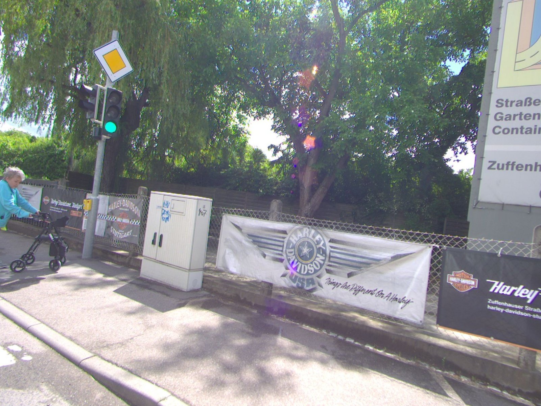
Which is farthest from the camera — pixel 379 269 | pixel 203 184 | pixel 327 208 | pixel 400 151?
pixel 203 184

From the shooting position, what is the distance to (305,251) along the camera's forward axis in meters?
4.21

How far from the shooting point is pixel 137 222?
6282 millimetres

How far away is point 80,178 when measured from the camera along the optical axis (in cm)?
1821

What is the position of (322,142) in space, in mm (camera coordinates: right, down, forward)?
(2355, -2579, 14883)

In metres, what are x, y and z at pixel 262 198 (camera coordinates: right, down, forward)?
(-0.37, -0.20, 16.60)

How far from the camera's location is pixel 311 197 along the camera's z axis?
14726mm

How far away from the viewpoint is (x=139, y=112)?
17284 millimetres

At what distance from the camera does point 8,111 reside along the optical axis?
14.1 meters

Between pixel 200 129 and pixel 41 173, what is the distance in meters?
22.3

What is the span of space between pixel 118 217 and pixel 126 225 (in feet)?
1.24

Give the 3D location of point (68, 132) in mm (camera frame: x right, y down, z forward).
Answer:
(-9427, -3148, 16228)

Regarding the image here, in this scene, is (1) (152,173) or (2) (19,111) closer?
(2) (19,111)

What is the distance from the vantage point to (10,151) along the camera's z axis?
29284mm

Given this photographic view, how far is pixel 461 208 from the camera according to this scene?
49.8 feet

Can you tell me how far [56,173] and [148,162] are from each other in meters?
15.5

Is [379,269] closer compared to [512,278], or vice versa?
[512,278]

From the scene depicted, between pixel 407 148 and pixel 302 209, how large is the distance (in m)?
5.26

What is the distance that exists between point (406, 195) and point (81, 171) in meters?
16.7

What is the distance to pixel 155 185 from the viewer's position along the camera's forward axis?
17.3m

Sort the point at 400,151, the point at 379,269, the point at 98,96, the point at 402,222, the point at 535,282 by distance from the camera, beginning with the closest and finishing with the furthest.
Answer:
the point at 535,282, the point at 379,269, the point at 98,96, the point at 400,151, the point at 402,222

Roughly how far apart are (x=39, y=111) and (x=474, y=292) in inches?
656

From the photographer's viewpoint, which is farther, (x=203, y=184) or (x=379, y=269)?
(x=203, y=184)
